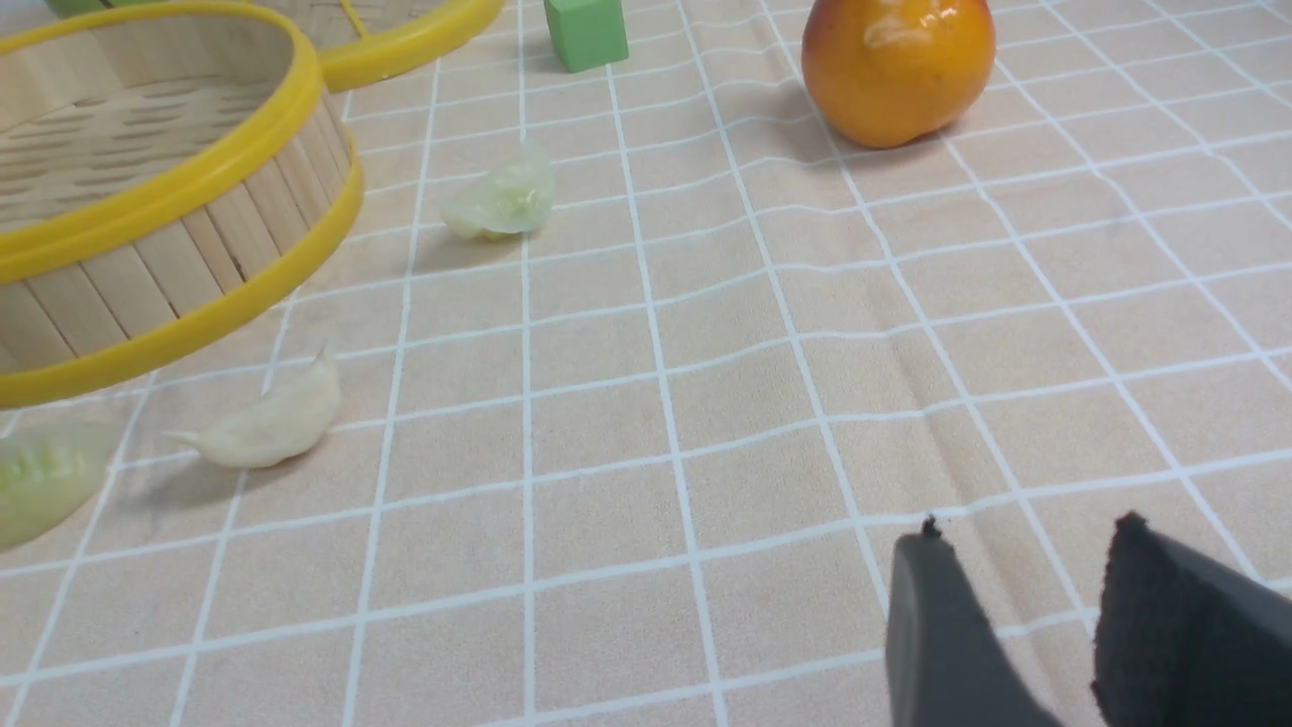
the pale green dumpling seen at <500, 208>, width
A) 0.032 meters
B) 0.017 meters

A)

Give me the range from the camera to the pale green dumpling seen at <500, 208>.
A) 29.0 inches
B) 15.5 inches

B)

